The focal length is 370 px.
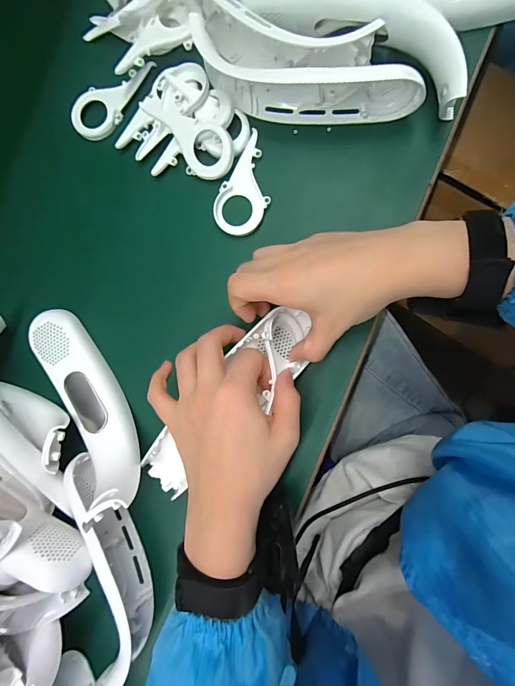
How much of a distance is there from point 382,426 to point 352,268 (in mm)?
292

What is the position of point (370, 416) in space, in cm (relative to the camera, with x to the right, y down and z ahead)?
(14.8, 9.6, 48.2)

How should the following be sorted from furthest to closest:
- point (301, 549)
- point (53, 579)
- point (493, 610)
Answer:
1. point (301, 549)
2. point (53, 579)
3. point (493, 610)

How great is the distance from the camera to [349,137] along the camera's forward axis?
0.322 meters

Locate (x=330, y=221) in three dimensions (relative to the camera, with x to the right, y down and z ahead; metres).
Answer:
(0.065, -0.108, 0.326)

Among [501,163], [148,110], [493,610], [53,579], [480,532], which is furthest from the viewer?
[501,163]

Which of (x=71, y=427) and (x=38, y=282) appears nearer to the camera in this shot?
(x=71, y=427)

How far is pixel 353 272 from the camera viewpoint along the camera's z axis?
246 millimetres

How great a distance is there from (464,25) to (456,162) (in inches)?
12.14

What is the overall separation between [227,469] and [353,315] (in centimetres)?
13.4

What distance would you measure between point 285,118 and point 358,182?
0.089 meters

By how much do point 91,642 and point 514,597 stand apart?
1.167 ft

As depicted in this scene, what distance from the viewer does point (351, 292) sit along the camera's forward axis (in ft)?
0.816

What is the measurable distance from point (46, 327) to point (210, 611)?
27.1 cm

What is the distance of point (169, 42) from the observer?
32.7cm

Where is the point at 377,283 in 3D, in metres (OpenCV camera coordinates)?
(0.080, -0.039, 0.243)

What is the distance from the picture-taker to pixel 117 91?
34.6cm

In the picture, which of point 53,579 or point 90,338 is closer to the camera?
point 53,579

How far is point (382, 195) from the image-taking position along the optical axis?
315 millimetres

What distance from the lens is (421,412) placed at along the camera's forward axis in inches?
17.80

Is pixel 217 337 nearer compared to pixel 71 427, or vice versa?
pixel 217 337

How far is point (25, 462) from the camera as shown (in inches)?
12.21

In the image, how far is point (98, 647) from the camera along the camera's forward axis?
34.0 centimetres
